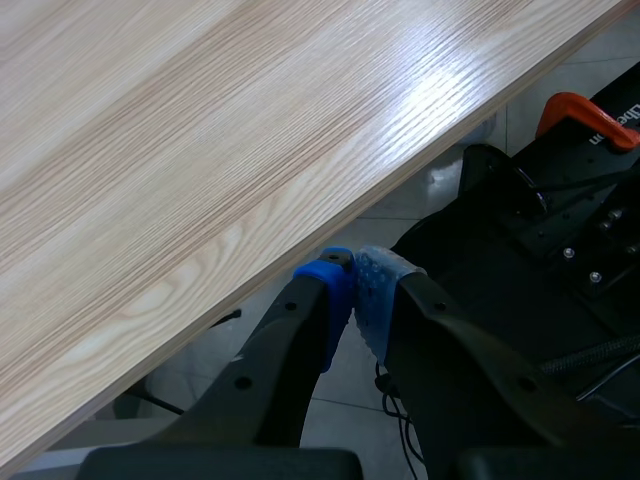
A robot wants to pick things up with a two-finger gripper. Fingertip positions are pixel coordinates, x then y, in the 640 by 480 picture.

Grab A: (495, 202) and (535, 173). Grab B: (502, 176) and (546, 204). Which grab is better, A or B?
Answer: A

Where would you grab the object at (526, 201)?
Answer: [[477, 193], [526, 158]]

